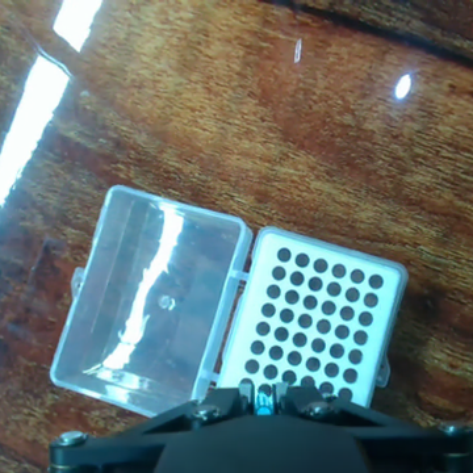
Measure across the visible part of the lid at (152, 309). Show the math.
Real size ~ 13.0 cm
Opposite edges: (122, 406), (185, 205)
Size in pixels = sqrt((185 - 122)**2 + (406 - 205)**2) = 211 px
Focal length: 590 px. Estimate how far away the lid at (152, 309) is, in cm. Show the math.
Depth = focal length * real size / size in pixels = 590 * 13.0 / 211 = 36.4 cm
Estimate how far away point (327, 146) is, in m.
0.39
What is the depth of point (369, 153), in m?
0.39
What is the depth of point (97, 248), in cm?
37.0
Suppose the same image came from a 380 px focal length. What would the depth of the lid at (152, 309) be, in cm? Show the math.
Depth = focal length * real size / size in pixels = 380 * 13.0 / 211 = 23.4 cm
